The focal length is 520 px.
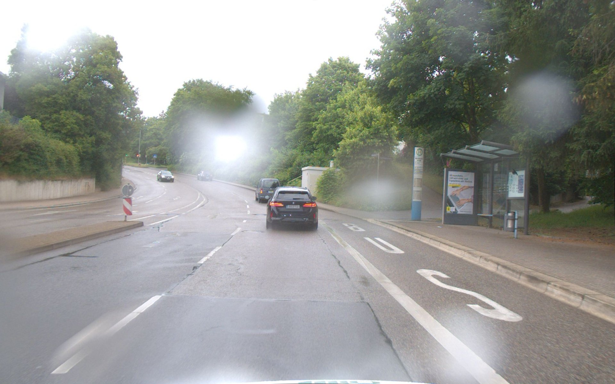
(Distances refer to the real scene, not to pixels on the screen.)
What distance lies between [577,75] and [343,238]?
341 inches

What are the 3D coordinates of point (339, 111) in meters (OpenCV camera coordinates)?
(2.94, -8.07, 56.54)

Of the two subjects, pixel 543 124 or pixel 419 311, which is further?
pixel 543 124

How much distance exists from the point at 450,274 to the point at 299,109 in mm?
65051

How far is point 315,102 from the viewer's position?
64.2m

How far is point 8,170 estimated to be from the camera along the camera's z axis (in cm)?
3054

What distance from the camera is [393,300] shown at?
24.1ft

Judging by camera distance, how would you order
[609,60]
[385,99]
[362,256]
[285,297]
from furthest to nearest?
1. [385,99]
2. [609,60]
3. [362,256]
4. [285,297]

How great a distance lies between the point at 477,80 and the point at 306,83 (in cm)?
4838

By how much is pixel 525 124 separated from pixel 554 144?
107 centimetres

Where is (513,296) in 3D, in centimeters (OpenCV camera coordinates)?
(306, 156, 787)

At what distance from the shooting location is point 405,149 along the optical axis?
67603 millimetres

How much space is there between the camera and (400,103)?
23.8 metres

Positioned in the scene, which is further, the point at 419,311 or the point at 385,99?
the point at 385,99

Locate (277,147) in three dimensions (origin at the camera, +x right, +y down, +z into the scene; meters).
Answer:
(-4.88, -5.66, 73.08)

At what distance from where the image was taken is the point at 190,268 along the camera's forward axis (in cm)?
960

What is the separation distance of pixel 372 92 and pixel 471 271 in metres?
16.6

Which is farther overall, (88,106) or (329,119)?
(329,119)

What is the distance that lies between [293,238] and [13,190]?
22.7m

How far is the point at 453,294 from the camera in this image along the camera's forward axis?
7971mm

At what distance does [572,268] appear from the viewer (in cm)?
985

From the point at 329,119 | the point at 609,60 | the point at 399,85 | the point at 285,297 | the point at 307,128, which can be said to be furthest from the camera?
the point at 307,128

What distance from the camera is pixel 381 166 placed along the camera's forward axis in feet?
121
